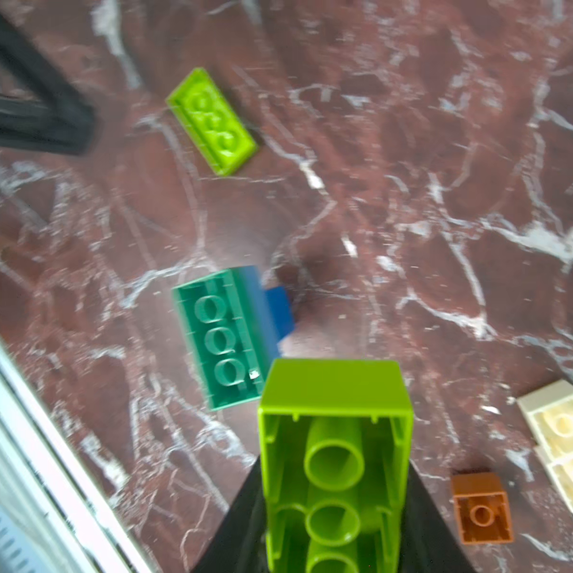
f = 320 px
**Question:** gripper aperture needed for the lime oblong brick near (199, 106)? Reply in plain English.
**Answer:** Something like 3.5 centimeters.

**Question:** Estimate how far from the lens the lime green brick near (336, 414) is. Reply in plain English.
**Answer:** The camera is 6.5 centimeters from the lime green brick near (336, 414).

**Question:** Measure how far the lime green brick near (336, 414) and the lime oblong brick near (199, 106) are from each other. Reply in plain English.
**Answer:** That's roughly 23.9 centimeters.

